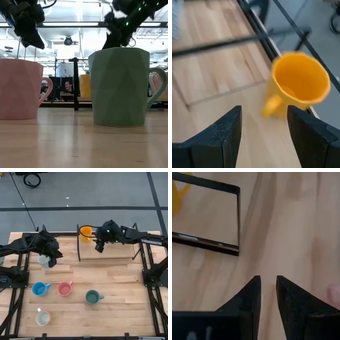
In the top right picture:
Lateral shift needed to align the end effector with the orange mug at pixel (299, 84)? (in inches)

The off-center distance of the orange mug at pixel (299, 84) from the gripper centerline is 2.8 in right.

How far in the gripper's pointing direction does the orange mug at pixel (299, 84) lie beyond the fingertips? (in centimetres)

The forward offset of the orange mug at pixel (299, 84) from the gripper's fingertips along the tool axis is 15.5 cm.

